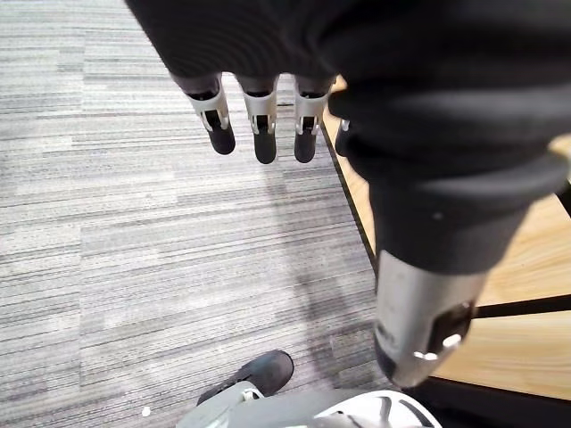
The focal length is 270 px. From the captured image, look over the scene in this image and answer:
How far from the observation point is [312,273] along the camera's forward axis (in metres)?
0.601

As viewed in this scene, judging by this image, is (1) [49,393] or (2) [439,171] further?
(1) [49,393]

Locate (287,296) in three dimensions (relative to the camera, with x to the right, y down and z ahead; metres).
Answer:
(-0.013, 0.160, 0.572)

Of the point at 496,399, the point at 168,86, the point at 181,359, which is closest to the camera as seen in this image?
the point at 496,399

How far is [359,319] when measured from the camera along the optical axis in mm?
573

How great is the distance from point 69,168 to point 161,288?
355 mm

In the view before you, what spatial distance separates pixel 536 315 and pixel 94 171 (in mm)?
821

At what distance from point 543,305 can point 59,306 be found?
0.741 metres

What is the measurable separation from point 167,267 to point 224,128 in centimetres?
48.4

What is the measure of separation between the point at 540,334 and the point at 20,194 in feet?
2.992

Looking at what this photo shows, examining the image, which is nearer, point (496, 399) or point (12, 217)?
point (496, 399)

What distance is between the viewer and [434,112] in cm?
4.9

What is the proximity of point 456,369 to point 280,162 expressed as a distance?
568 millimetres

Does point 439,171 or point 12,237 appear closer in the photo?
point 439,171

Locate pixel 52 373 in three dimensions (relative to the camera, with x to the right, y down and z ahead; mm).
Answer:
(-419, 263, 461)

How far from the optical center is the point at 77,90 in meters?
0.693

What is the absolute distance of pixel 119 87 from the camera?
0.722 metres

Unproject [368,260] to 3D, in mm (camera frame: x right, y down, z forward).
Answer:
(176, 93, 637)

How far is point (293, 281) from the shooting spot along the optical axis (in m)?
0.588

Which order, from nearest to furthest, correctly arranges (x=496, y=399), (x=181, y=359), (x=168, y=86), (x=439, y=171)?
(x=439, y=171) → (x=496, y=399) → (x=181, y=359) → (x=168, y=86)

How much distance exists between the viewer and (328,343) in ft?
1.789

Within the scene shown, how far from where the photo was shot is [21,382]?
17.66 inches

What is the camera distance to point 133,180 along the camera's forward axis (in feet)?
2.045
